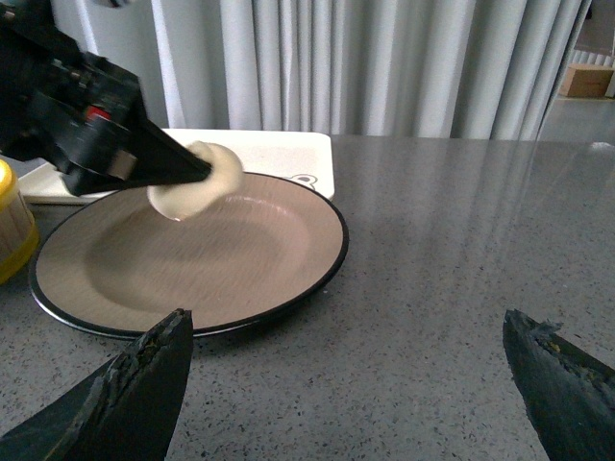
How far sideways must you move the gripper to be aligned with the plate at pixel (x=118, y=266), in centimeters? Reply in plain English.
The side offset from the fingertips to the plate at pixel (x=118, y=266) works out to 15.2 centimeters to the left.
right of the claw: the yellow-rimmed wooden steamer basket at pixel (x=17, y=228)?
No
Is the yellow-rimmed wooden steamer basket still farther away than 40 centimeters along the line the tool tip is pointing?
No
How deep is the plate at pixel (x=118, y=266) relative to the fingertips, in the gripper's pointing direction, in centimeters? Reply in plain English.
Only counting the approach direction, the plate at pixel (x=118, y=266) is forward of the fingertip plane by 16.1 centimeters.
